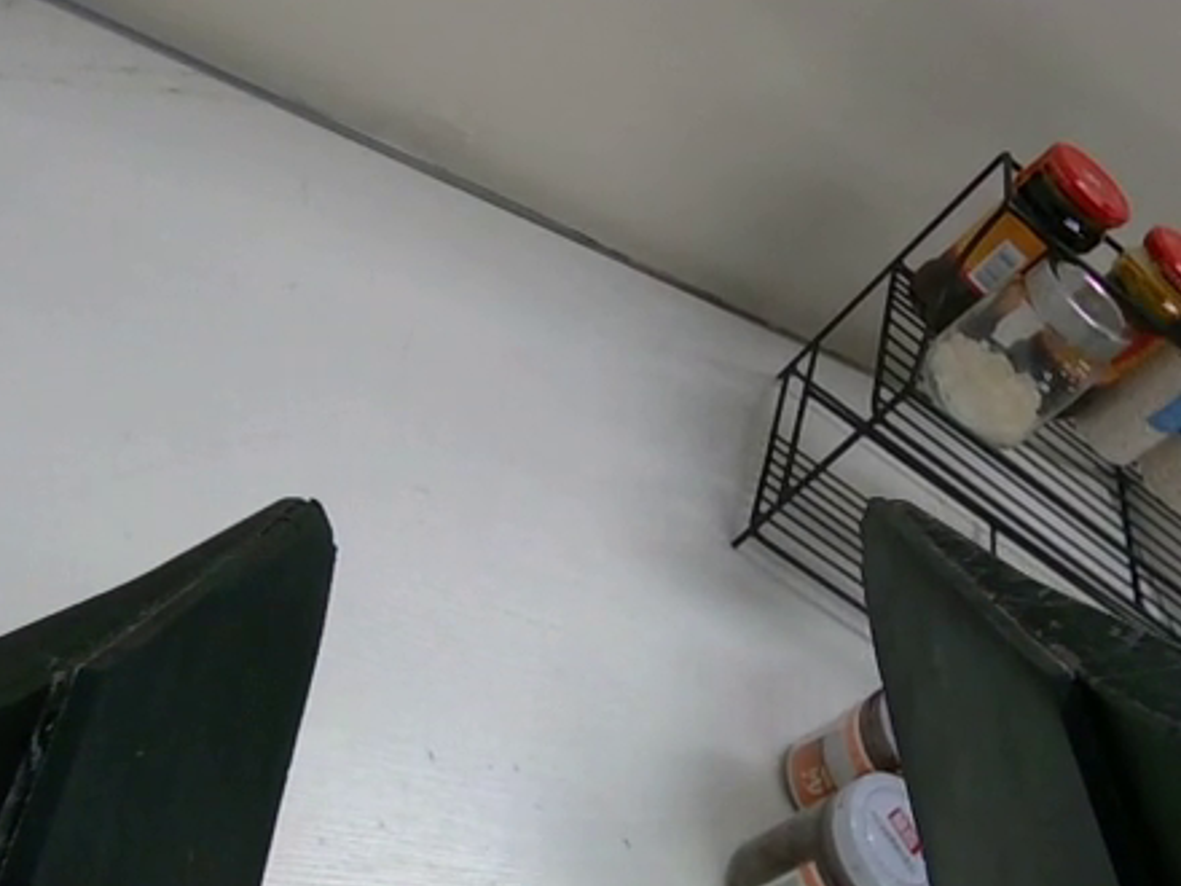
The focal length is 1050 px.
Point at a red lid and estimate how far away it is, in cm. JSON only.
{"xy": [1077, 175], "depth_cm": 62.8}
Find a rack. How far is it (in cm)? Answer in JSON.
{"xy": [881, 422], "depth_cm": 62.5}
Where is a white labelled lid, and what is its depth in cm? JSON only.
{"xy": [876, 839], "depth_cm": 46.8}
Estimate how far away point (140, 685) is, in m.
0.09
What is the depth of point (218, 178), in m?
0.63
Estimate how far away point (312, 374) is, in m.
0.58
